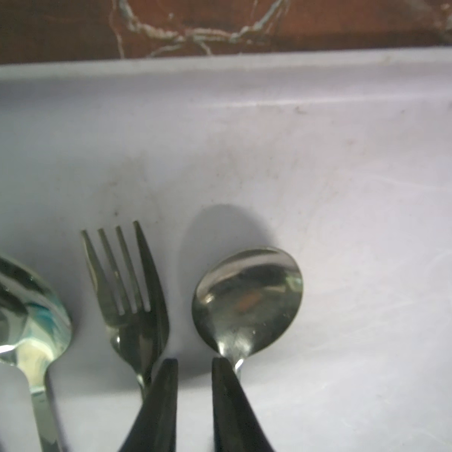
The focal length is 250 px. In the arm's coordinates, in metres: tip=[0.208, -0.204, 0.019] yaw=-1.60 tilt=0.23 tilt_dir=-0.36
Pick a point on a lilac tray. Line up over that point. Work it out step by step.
Lilac tray: pixel (342, 156)
Going straight down, the gripper lands at: (193, 359)
Gap right in the image ≈ 0.049 m
Gap up in the image ≈ 0.071 m
Image right, in the arm's axes = (cos(yaw), sin(yaw)) = (cos(-1.60), sin(-1.60)) = (-0.029, -1.000)
Image up, in the arm's axes = (-sin(yaw), cos(yaw)) = (1.000, -0.029)
Move = gap right × image right + gap up × image up = 0.049 × (-0.029, -1.000) + 0.071 × (1.000, -0.029) = (0.070, -0.051) m
New position = tip + move = (0.208, -0.204) + (0.070, -0.051) = (0.278, -0.255) m
Distance to move = √(0.070² + (-0.051)²) = 0.087 m
Lined up already (within 0.02 m)? 0.087 ≥ 0.02, so no
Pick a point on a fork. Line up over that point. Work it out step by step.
Fork: pixel (136, 330)
Going straight down, the gripper lands at: (193, 359)
Gap right in the image ≈ -0.020 m
Gap up in the image ≈ 0.015 m
Image right, in the arm's axes = (cos(yaw), sin(yaw)) = (cos(-1.60), sin(-1.60)) = (-0.029, -1.000)
Image up, in the arm's axes = (-sin(yaw), cos(yaw)) = (1.000, -0.029)
Move = gap right × image right + gap up × image up = -0.020 × (-0.029, -1.000) + 0.015 × (1.000, -0.029) = (0.016, 0.020) m
New position = tip + move = (0.208, -0.204) + (0.016, 0.020) = (0.224, -0.184) m
Distance to move = √(0.016² + 0.020²) = 0.026 m
Lined up already (within 0.02 m)? 0.026 ≥ 0.02, so no
